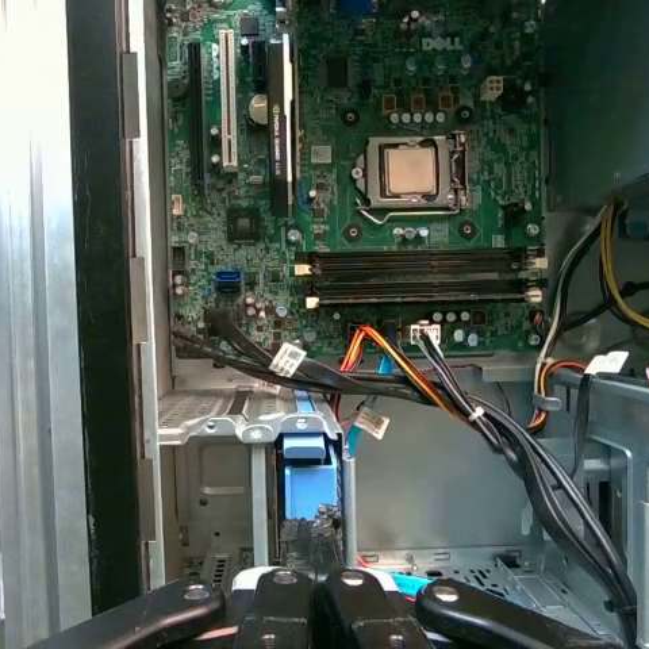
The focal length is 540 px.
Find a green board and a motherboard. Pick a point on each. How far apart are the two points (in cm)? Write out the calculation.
Green board: at (364, 68), depth ≈ 34.6 cm
Motherboard: at (354, 138), depth ≈ 34.8 cm
Difference in the image plane ≈ 4.6 cm
Depth difference = 34.8 - 34.6 = 0.2 cm
Total distance = √(difference in the image plane² + depth difference²) = √(4.6² + 0.2²) = 4.6 cm
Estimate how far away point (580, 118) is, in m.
0.318
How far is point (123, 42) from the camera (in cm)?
19.5
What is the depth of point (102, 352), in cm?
19.4
